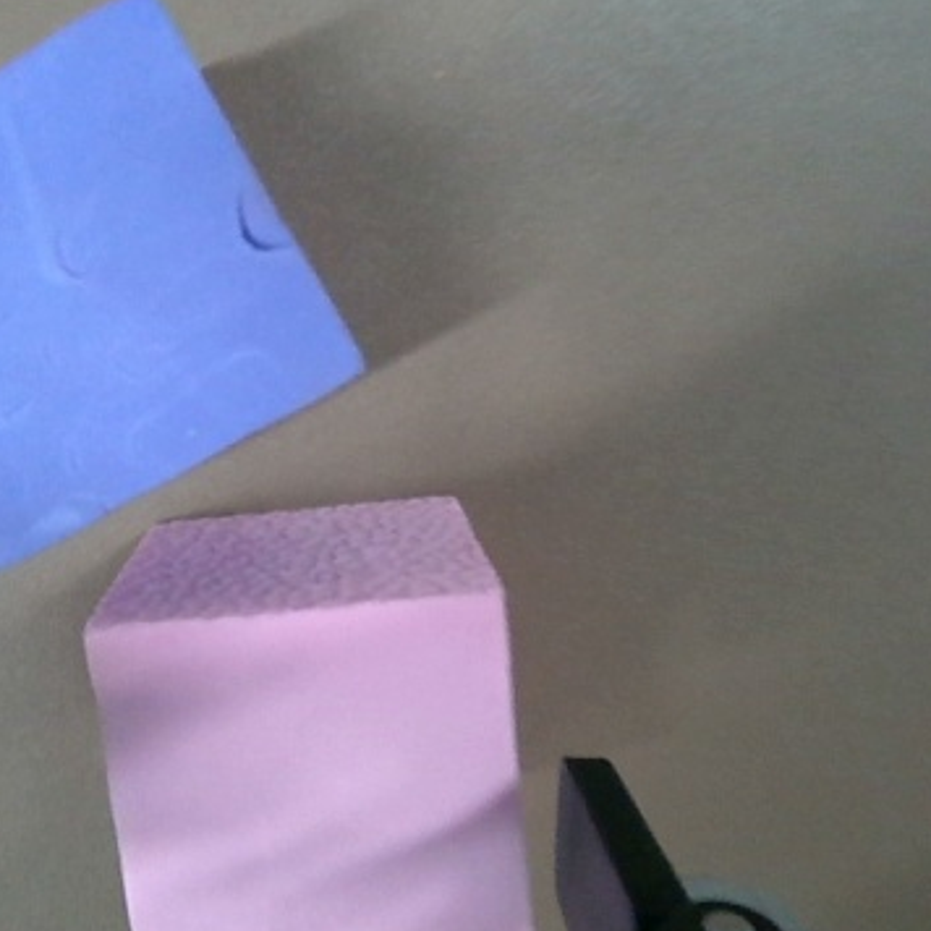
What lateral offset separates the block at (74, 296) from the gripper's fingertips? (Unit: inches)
left: 0.9 inches
